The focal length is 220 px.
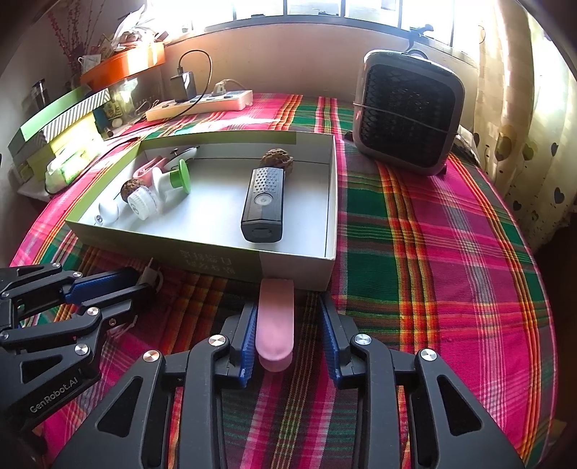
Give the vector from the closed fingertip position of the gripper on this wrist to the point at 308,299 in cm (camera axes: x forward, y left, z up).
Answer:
(0.0, -1.2, 0.2)

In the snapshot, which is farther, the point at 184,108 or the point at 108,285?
the point at 184,108

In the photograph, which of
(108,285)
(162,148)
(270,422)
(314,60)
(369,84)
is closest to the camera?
(270,422)

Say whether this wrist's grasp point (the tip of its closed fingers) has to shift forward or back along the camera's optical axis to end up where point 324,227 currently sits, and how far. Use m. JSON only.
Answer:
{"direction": "forward", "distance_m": 0.034}

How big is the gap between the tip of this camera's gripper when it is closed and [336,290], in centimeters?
3.1

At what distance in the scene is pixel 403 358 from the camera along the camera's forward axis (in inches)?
2.70

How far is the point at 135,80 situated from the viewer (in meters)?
0.372

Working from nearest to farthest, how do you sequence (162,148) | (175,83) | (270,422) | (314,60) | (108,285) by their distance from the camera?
(270,422) → (108,285) → (162,148) → (175,83) → (314,60)

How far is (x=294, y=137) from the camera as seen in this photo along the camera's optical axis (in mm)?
199

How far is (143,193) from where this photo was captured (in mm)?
160

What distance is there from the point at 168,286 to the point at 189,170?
0.470ft

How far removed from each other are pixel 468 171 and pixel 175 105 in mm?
563

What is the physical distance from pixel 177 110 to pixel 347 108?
35.1 cm

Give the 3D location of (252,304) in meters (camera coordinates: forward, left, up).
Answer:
(0.107, 0.017, -0.031)

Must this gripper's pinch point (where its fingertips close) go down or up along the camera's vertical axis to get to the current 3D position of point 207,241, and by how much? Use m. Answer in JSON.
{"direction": "up", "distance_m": 0.037}

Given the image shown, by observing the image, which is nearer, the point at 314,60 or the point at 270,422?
the point at 270,422

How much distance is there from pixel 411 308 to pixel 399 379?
72 millimetres

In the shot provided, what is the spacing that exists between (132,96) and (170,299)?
2.034ft

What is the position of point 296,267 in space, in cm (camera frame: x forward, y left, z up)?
(11.3, -0.5, -1.3)

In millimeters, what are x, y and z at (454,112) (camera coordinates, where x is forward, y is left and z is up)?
(140, -162, 125)

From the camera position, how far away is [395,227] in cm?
16.6

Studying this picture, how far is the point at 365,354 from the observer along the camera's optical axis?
7.0 cm

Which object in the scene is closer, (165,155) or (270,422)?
(270,422)

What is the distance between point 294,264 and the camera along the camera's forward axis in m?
0.112

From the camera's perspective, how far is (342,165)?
0.222 meters

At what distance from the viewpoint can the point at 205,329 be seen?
117 mm

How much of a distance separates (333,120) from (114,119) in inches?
23.61
